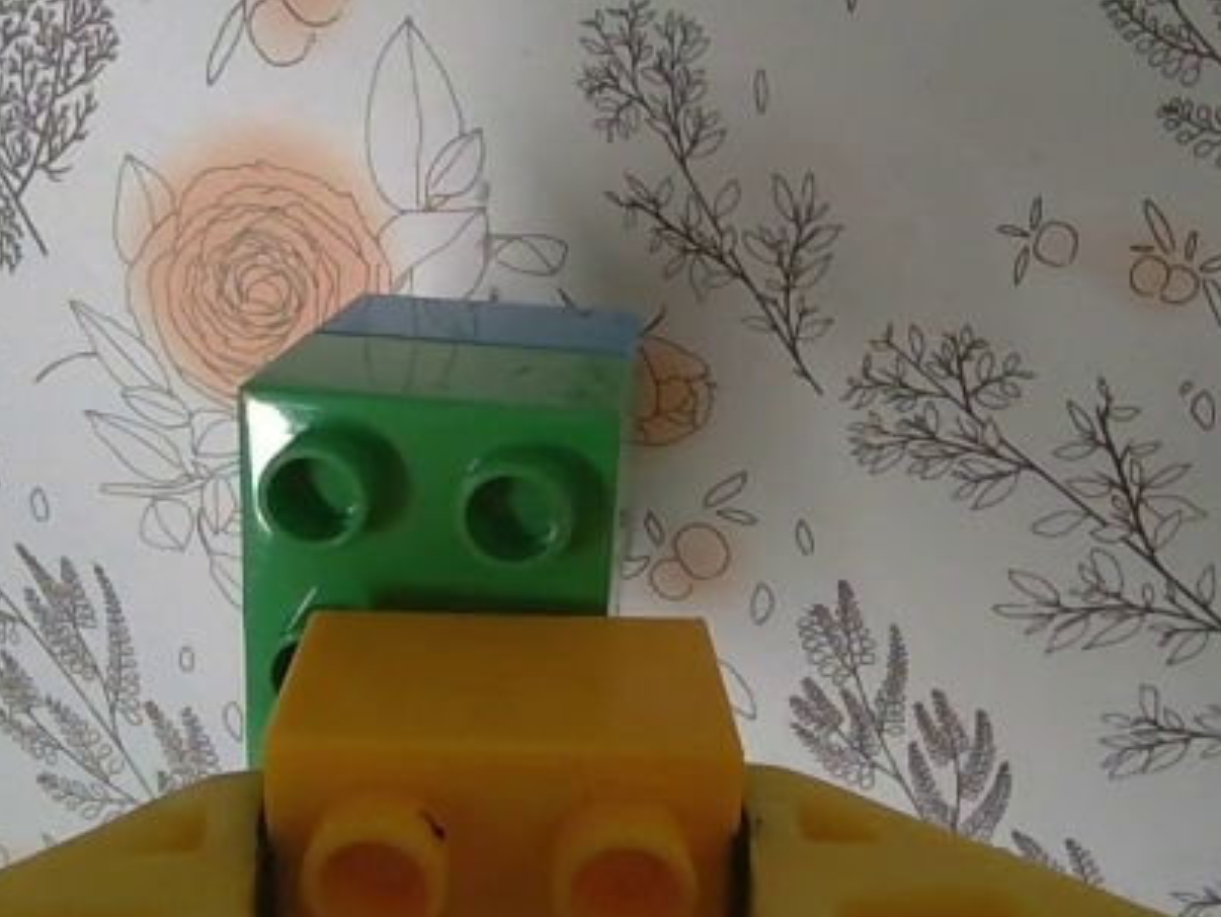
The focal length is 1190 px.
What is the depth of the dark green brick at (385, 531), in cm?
9.9
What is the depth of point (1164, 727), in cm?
17.1
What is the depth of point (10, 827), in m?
0.211
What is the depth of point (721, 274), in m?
0.164
